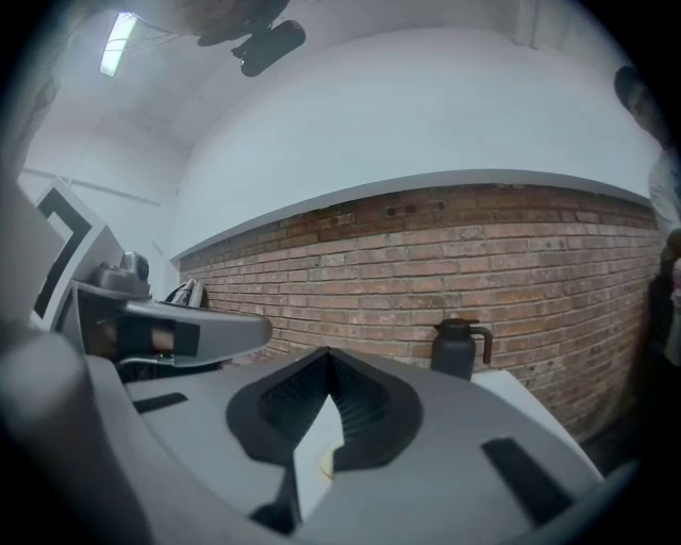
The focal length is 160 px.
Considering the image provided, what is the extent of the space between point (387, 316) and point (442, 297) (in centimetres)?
20.2

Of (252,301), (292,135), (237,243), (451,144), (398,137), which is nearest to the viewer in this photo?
(451,144)

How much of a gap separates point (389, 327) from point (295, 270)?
47.5 cm

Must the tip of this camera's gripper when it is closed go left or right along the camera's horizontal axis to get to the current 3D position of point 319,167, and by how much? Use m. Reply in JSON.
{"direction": "left", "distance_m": 0.060}

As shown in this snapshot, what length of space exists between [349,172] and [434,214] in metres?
0.339

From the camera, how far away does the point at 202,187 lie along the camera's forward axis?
100.6cm

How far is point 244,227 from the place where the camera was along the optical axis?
78.8 cm

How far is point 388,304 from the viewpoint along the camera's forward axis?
56.1 cm

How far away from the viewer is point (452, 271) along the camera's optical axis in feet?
1.583

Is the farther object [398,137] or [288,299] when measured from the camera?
[288,299]

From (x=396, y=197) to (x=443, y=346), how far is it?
1.779 feet

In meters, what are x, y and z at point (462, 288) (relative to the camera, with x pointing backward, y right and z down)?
(-0.465, 0.424, 0.061)

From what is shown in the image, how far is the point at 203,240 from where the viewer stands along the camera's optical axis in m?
0.894

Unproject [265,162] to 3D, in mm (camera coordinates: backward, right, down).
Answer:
(-687, -363, -552)

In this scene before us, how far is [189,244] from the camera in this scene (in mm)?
1015

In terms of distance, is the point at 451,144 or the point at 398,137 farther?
the point at 398,137

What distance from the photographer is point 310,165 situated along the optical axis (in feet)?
1.889

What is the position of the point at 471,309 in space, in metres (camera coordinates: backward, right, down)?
(-0.445, 0.456, 0.129)

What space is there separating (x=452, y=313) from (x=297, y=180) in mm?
764

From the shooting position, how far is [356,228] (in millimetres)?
632

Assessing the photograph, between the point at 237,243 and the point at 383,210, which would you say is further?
the point at 237,243

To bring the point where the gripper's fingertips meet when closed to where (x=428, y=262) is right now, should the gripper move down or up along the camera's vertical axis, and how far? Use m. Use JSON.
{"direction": "up", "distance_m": 0.083}

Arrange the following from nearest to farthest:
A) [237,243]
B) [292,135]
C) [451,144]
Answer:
[451,144] → [292,135] → [237,243]

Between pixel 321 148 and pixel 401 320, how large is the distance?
0.736m

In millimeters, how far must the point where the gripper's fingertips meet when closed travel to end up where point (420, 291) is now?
511

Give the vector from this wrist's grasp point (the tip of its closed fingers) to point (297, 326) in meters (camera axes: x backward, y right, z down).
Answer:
(-0.601, -0.175, 0.201)

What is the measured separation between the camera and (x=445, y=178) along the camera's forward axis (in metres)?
0.421
